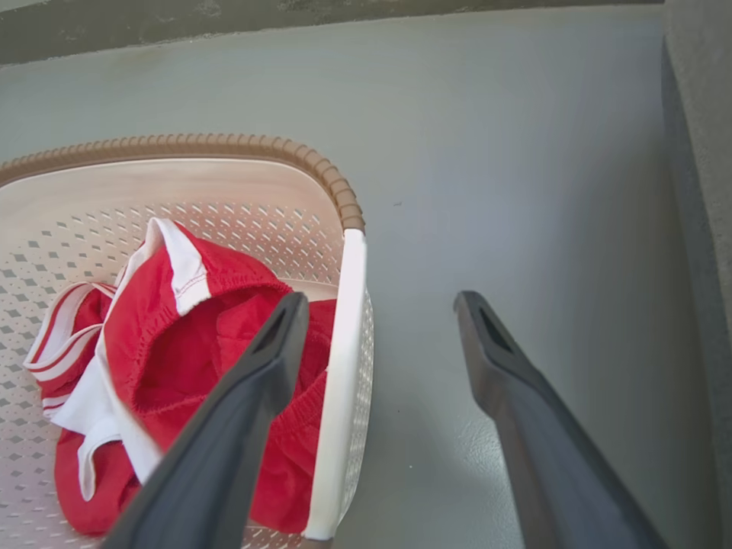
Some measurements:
- Given the point at (x=301, y=25) and the point at (x=37, y=524), return the one closer to the camera. Tell me briefly.
- It's the point at (x=37, y=524).
- What is the distance between the camera and the point at (x=90, y=386)? Tell me briefly.
- About 0.262m.
- Q: distance between the point at (x=81, y=166) and the point at (x=90, y=386)? Tell me briefly.
- Roughly 0.153m.
- I want to know how far the point at (x=70, y=485) is from the camera. Tell me briefly.
- 0.242m, roughly.
- For the point at (x=81, y=166) and the point at (x=415, y=348), whose distance to the camera is larger? Tell me briefly.
- The point at (x=415, y=348) is farther.
- Tell me the distance from the viewpoint to the point at (x=43, y=412). Tell me briefly.
- Its depth is about 0.276m.
- The point at (x=415, y=348) and the point at (x=301, y=25): distance? Tell me briefly.
- Approximately 0.638m.
